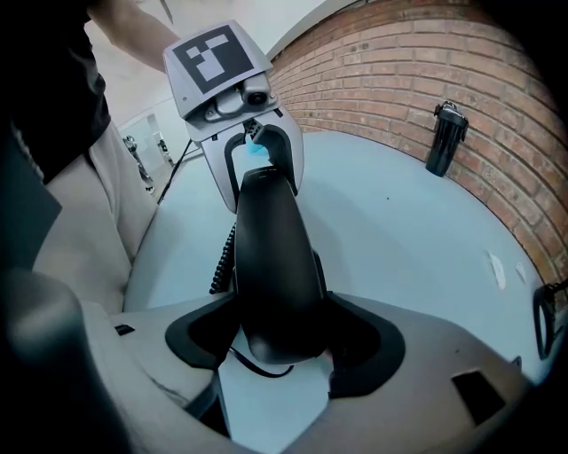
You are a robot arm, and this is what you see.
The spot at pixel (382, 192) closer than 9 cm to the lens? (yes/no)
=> No.
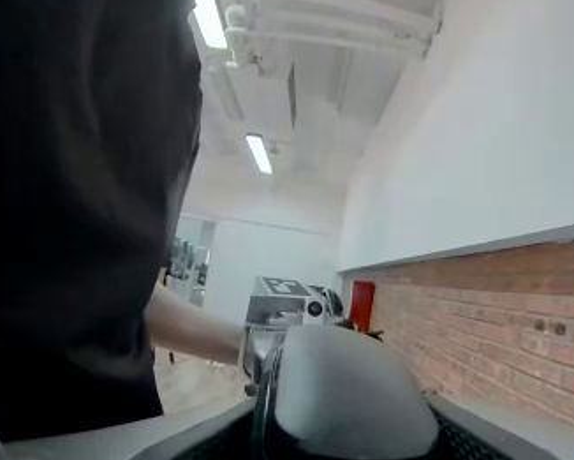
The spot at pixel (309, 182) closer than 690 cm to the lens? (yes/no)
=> Yes.
